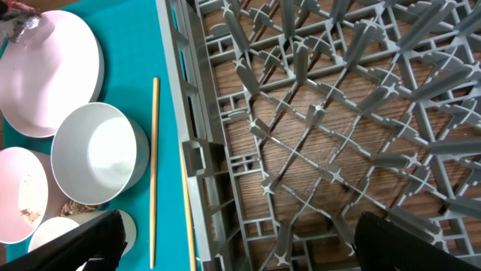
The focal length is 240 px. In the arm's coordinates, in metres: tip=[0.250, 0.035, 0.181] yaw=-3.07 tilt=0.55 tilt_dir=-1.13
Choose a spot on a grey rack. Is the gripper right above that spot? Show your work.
Grey rack: at (207, 146)
Where the gripper would land: (273, 180)
Offset right in the picture ≈ -0.060 m
Offset up in the picture ≈ 0.035 m
Picture right, in the arm's axes = (cos(yaw), sin(yaw)) = (cos(-3.07), sin(-3.07)) = (-0.997, -0.072)
Picture up, in the arm's axes = (-sin(yaw), cos(yaw)) = (0.072, -0.997)
Move = offset right × picture right + offset up × picture up = -0.060 × (-0.997, -0.072) + 0.035 × (0.072, -0.997) = (0.062, -0.031) m
Target = tip + move = (0.250, 0.035) + (0.062, -0.031) = (0.312, 0.004) m
Length of the move = √(0.062² + (-0.031)²) = 0.069 m
Lined up (within 0.02 m)? 0.069 ≥ 0.02, so no
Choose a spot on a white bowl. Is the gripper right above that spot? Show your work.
White bowl: at (99, 154)
Where the gripper would land: (273, 180)
Offset right in the picture ≈ -0.235 m
Offset up in the picture ≈ 0.026 m
Picture right, in the arm's axes = (cos(yaw), sin(yaw)) = (cos(-3.07), sin(-3.07)) = (-0.997, -0.072)
Picture up, in the arm's axes = (-sin(yaw), cos(yaw)) = (0.072, -0.997)
Move = offset right × picture right + offset up × picture up = -0.235 × (-0.997, -0.072) + 0.026 × (0.072, -0.997) = (0.236, -0.009) m
Target = tip + move = (0.250, 0.035) + (0.236, -0.009) = (0.486, 0.026) m
Length of the move = √(0.236² + (-0.009)²) = 0.236 m
Lined up (within 0.02 m)? 0.236 ≥ 0.02, so no
